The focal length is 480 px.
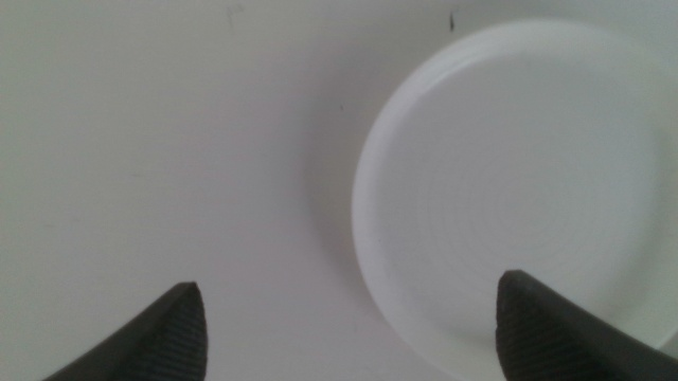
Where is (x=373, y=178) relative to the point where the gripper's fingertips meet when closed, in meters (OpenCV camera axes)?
(0.011, -0.036, 0.128)

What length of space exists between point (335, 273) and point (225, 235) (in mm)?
60

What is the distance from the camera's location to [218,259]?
24.8 centimetres

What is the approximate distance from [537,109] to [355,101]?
94 mm

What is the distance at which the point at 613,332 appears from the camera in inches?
3.38

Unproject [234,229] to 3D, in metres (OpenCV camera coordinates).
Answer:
(-0.057, 0.019, 0.248)

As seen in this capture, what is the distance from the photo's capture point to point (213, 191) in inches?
9.73

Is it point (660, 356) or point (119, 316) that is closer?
point (660, 356)

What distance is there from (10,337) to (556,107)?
1.005ft

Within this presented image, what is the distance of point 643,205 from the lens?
25.1 cm

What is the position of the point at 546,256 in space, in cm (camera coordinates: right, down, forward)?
(10.5, 3.3, 25.1)

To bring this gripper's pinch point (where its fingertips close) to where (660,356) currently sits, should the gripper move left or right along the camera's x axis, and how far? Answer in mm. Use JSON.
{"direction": "right", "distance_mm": 47}

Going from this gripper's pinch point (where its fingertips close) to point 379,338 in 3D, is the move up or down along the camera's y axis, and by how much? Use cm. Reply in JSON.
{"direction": "down", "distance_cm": 4.8}

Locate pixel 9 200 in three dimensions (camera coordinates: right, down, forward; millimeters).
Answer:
(-171, 4, 245)

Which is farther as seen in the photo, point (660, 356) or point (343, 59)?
point (343, 59)

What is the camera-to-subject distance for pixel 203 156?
246mm

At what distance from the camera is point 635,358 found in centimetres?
7.6

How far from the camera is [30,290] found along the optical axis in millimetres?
247

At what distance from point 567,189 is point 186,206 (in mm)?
197

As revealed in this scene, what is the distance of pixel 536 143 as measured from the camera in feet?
0.815

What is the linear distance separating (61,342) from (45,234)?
57 mm

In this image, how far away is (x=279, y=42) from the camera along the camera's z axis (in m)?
0.245

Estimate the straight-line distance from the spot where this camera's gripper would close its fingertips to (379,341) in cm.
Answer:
14.3
